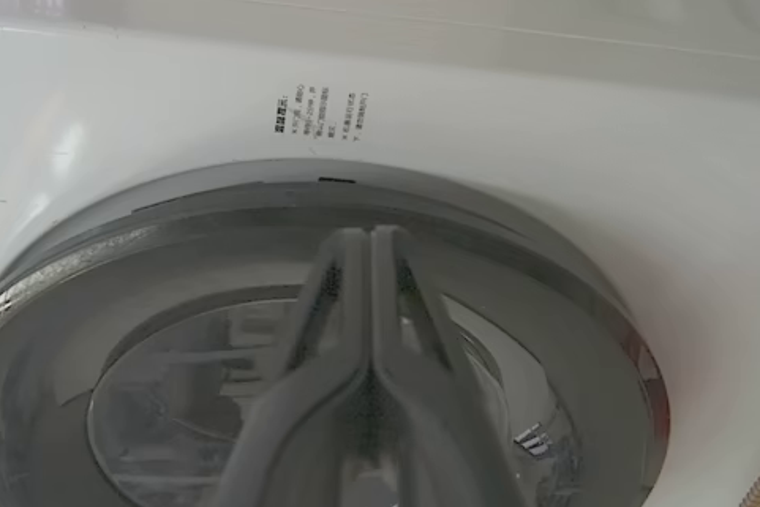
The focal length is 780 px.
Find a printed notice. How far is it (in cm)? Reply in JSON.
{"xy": [321, 114], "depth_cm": 39.9}
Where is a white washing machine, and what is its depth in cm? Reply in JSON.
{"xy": [75, 54], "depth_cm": 38.4}
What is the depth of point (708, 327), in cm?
48.4
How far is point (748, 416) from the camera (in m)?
0.53
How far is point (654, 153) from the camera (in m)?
0.41
